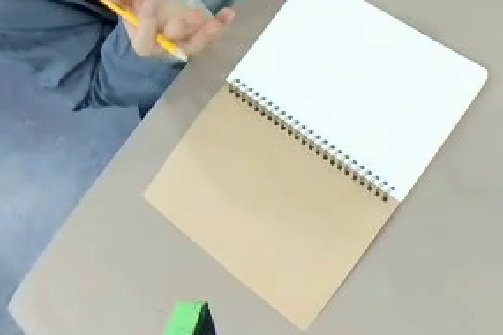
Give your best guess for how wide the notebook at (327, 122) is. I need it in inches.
Approximately 11.0 inches
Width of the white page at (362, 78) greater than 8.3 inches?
No
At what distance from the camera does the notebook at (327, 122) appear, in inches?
Approximately 23.0 inches
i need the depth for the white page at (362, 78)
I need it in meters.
Approximately 0.590 meters
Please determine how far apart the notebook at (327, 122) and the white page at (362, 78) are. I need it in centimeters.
Approximately 5.2 centimeters
